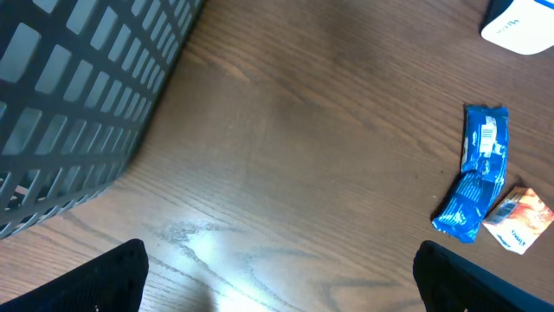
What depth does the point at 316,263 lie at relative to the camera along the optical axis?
1.215ft

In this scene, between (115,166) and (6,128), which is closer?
(6,128)

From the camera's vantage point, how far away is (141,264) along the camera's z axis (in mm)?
100

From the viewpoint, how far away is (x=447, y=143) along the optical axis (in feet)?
1.28

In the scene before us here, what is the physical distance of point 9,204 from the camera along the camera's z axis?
0.17 metres

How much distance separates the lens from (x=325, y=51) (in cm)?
37.6

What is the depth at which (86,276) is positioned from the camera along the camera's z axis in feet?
0.23

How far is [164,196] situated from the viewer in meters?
0.35

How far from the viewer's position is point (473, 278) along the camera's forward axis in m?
0.07

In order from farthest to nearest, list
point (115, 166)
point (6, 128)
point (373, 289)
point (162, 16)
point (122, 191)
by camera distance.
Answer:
point (373, 289)
point (122, 191)
point (115, 166)
point (162, 16)
point (6, 128)

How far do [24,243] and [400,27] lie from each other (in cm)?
55.8

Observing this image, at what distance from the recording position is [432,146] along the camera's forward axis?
0.39m

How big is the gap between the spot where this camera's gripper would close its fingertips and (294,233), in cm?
28.2

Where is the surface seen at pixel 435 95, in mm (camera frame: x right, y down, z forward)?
(220, -85, 390)

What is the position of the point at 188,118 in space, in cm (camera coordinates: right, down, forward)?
(-11.5, -4.9, 35.8)

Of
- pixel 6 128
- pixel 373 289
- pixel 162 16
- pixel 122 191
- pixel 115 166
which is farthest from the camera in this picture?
pixel 373 289

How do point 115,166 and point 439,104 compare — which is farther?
point 439,104

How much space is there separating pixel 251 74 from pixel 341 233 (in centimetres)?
24.1

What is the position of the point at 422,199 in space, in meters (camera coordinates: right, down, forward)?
(0.199, 0.059, 0.386)

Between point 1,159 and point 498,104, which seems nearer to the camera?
point 1,159

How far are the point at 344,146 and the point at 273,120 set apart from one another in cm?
10.1

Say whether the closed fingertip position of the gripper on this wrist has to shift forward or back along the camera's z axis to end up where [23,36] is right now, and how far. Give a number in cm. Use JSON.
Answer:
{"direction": "forward", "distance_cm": 3.3}

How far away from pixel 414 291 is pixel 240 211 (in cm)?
26.2

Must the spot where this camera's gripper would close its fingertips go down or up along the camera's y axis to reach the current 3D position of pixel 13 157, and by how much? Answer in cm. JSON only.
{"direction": "up", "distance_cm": 3.3}

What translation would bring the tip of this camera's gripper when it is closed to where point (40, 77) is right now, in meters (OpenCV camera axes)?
(-0.125, -0.075, 0.051)

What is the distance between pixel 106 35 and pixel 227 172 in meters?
0.21

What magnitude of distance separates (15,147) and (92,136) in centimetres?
7.7
